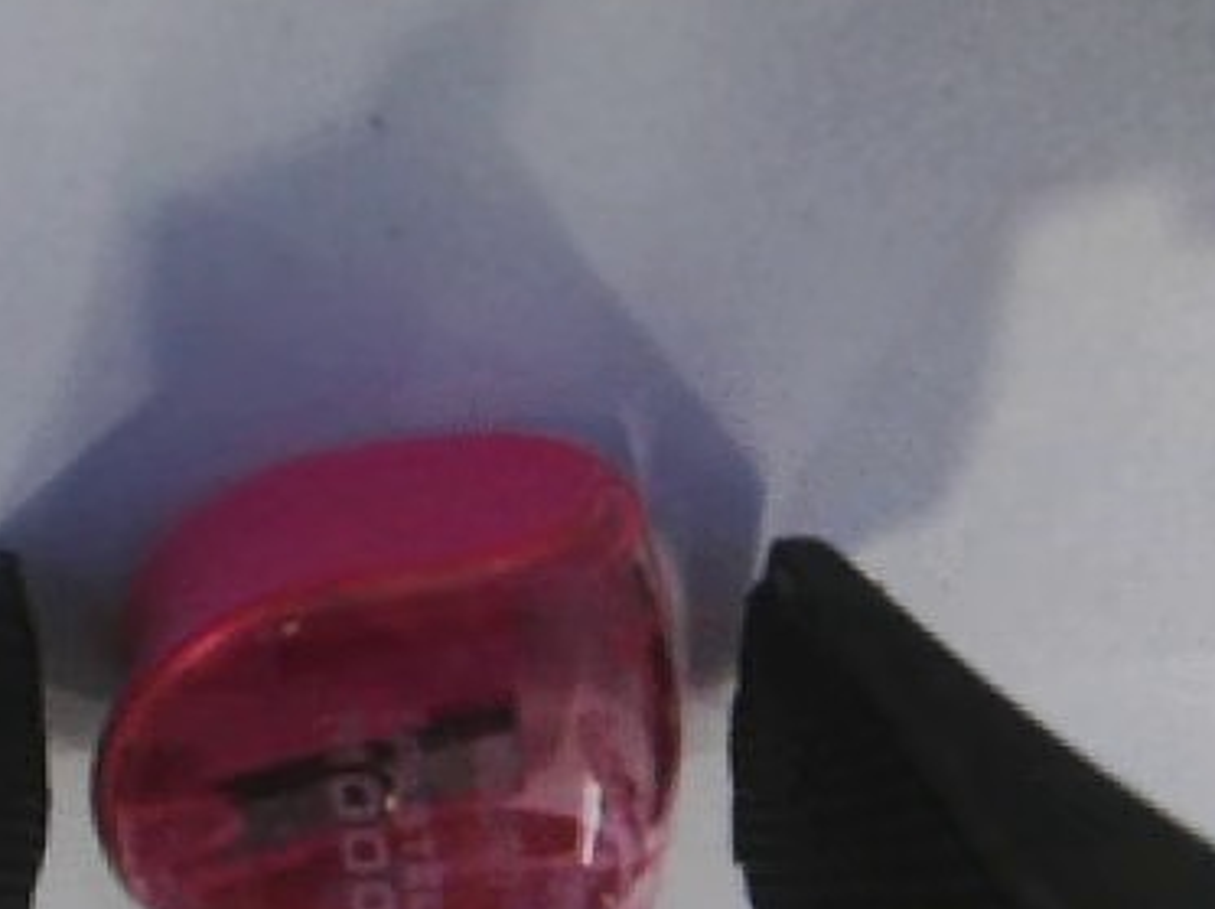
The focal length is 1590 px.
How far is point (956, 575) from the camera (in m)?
0.124
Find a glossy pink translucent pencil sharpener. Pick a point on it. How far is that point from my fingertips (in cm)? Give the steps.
Where the fingertips would meet: at (381, 592), depth ≈ 12.1 cm
Glossy pink translucent pencil sharpener: at (395, 741), depth ≈ 10.8 cm
Ahead = object depth − fingertip depth = 10.8 − 12.1 = -1.3 cm
Right of the fingertips ≈ 0.1 cm
Down from the fingertips ≈ 0.7 cm
Straight-line distance = √(ahead² + right² + down²) = √((-1.3)² + 0.1² + 0.7²) = 1.5 cm
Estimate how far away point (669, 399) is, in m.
0.117
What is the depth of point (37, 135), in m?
0.107
